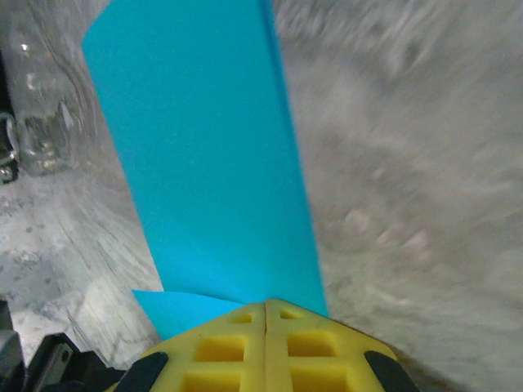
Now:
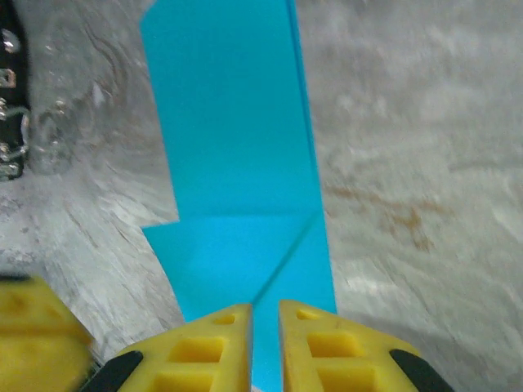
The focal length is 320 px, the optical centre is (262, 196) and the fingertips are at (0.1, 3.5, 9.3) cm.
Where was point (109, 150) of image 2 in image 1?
[87, 179]
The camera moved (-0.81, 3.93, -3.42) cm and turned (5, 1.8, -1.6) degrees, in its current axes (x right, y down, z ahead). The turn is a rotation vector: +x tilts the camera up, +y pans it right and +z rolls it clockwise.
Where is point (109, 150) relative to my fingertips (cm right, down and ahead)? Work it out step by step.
Match in image 1: (87, 179)
Lens distortion: small
Without the rotation = (87, 179) rotated by (-5, -1.8, 1.6) degrees = (74, 202)
Parallax in y = 202 - 150 = 52 px
Pixels from centre = 202 - 196 = 6 px
Depth = (focal length * move down - pixels from centre * move ahead) / parallax = (320 * 3.93 - 6 * (-3.42)) / 52 = (1257.6 - (-20.52)) / 52 = 1278.12 / 52 = 24.6 cm
Right of the camera = (x - centre x) * depth / focal length = (109 - 262) * 24.6 / 320 = -11.8 cm
Down from the camera = (y - centre y) * depth / focal length = (150 - 196) * 24.6 / 320 = -3.5 cm
Offset = (right, down, depth) - fingertips = (-11.8, -3.5, 24.6) - (0.1, 3.5, 9.3) = (-11.9, -7.0, 15.3) cm
Between the fingers? no
